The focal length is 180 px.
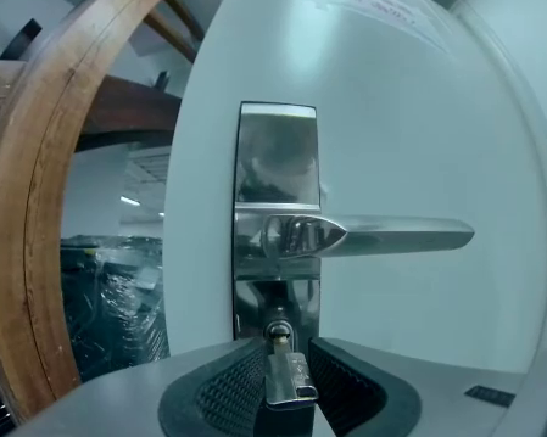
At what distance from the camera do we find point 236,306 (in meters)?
0.123

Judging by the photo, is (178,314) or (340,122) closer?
(178,314)

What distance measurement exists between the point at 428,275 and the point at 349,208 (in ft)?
0.360

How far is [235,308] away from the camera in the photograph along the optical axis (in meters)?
0.122

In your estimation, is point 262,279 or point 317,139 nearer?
point 262,279

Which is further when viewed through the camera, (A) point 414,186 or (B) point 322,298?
(A) point 414,186

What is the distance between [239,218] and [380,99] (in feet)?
0.641

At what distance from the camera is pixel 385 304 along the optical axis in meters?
0.135

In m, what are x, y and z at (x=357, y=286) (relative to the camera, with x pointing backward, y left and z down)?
(-0.136, -0.070, 0.055)

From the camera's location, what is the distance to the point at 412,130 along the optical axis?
16.6 cm

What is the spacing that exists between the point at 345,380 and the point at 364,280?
9.2 centimetres

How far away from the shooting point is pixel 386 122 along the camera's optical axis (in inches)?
6.48

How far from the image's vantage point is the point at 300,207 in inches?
5.42

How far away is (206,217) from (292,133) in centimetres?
9.7

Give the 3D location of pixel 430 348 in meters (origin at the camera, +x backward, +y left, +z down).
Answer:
(-0.129, -0.173, 0.136)

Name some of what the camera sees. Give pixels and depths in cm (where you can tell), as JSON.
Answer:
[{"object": "steel lock plate", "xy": [277, 184], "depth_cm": 14.0}, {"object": "lever handle", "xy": [391, 236]}, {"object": "silver key", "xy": [288, 376]}]

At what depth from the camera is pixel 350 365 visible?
60mm

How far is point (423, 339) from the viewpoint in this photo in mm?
130
